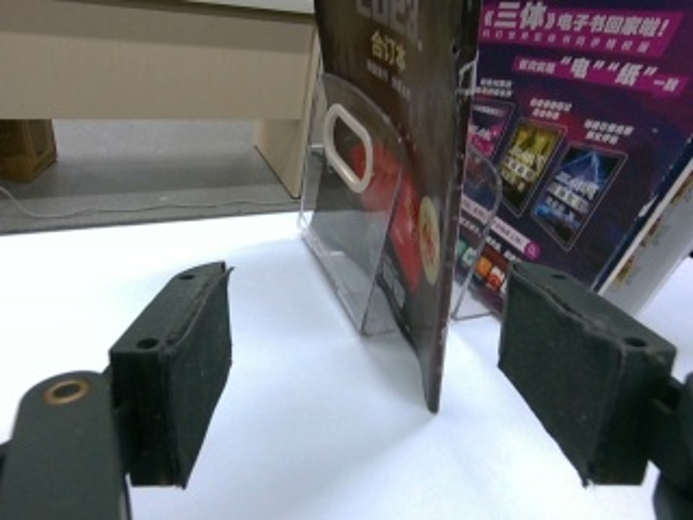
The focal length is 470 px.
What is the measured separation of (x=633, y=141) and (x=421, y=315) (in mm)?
168

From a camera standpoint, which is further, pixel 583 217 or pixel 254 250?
pixel 254 250

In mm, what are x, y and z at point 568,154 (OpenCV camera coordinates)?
(152, -72, 328)

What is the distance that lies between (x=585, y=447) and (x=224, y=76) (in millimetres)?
1581

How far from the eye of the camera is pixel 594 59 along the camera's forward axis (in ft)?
1.002

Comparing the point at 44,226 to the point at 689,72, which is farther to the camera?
the point at 44,226

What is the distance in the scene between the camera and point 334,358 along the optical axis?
0.317m

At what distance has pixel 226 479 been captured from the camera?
9.28 inches

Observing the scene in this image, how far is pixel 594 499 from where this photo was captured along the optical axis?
26.6 centimetres

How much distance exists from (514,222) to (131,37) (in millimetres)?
1325

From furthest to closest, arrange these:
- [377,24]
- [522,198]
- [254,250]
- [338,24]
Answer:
[254,250], [522,198], [338,24], [377,24]

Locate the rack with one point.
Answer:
[358,250]

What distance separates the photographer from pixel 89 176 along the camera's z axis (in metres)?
1.746

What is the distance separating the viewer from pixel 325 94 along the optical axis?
1.123ft

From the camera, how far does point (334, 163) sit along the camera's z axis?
1.116 feet

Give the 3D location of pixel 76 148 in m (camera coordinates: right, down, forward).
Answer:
(-1.124, -0.465, 1.905)

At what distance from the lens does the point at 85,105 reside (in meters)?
1.349

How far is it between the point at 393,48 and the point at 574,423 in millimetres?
208
